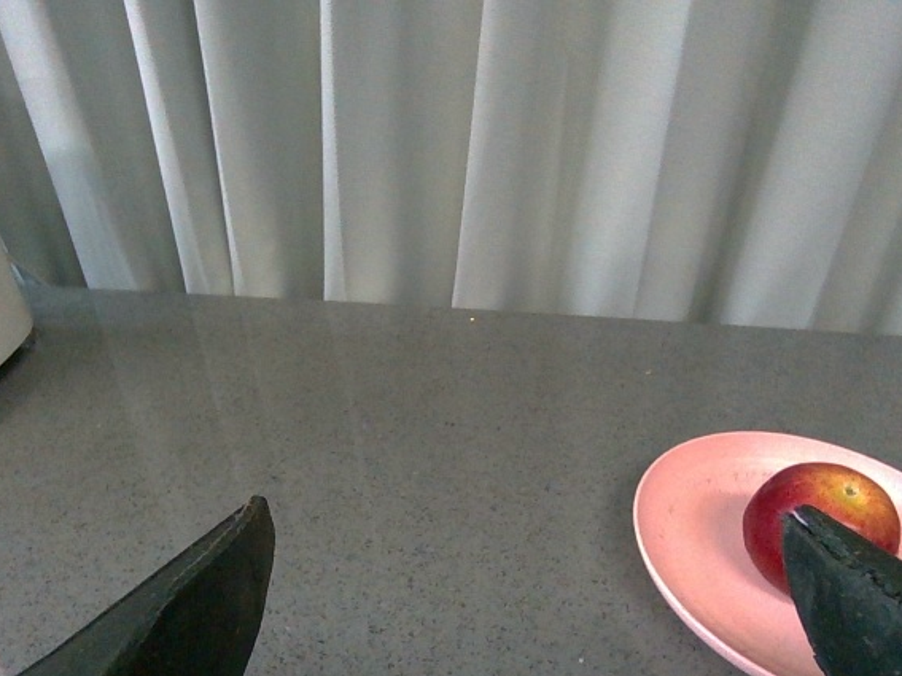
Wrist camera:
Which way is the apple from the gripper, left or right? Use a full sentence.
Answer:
For alignment with the apple, the direction of travel is right.
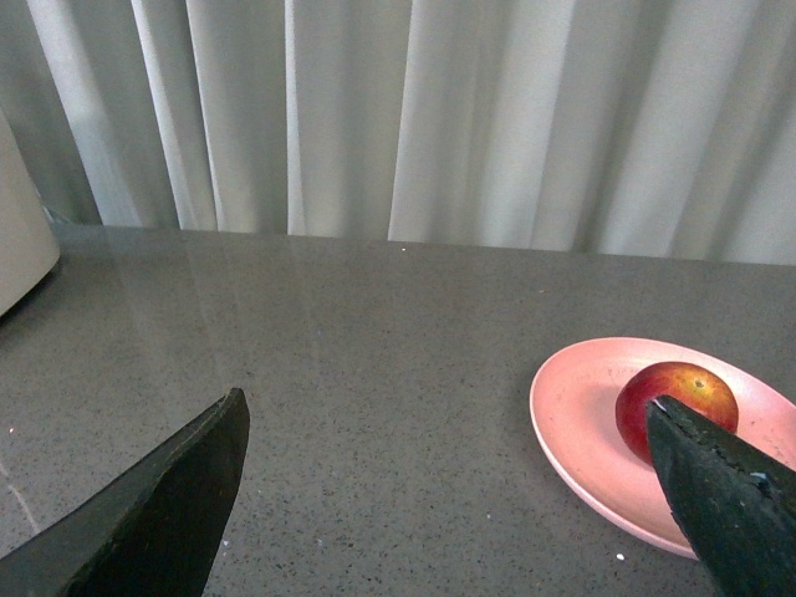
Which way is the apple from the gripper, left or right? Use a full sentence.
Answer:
For alignment with the apple, the direction of travel is right.
